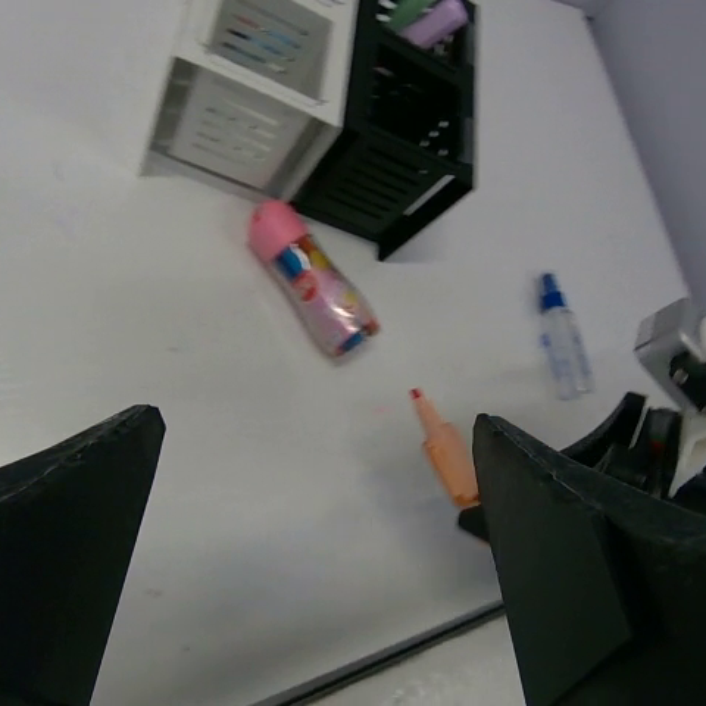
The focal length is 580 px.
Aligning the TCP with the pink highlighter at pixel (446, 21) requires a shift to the right.
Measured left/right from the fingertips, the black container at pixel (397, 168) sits 5 cm to the right.
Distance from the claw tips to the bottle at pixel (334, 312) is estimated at 29 cm.
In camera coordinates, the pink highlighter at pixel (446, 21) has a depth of 45 cm.
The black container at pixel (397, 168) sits 41 cm from the camera.
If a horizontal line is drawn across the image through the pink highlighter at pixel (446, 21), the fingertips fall below it.
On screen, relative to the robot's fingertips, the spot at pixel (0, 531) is lower.
